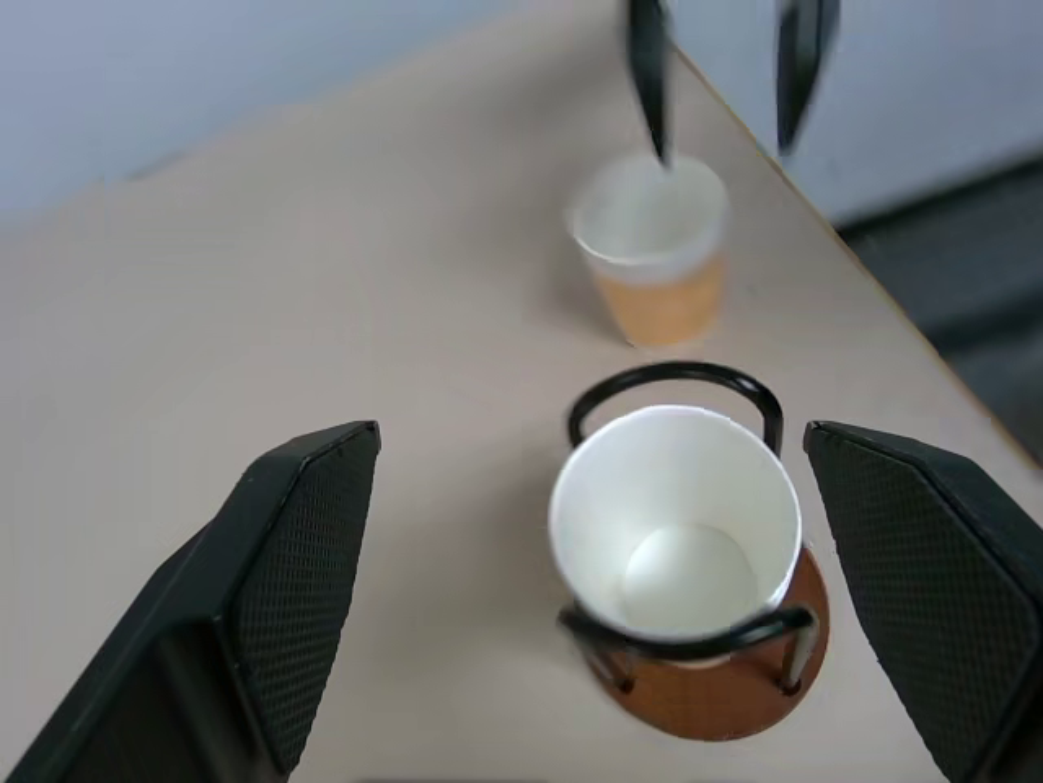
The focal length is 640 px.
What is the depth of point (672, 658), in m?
0.165
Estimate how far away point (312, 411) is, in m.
0.395
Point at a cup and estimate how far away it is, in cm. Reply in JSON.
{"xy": [646, 221], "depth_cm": 32.2}
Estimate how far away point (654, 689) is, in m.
0.261
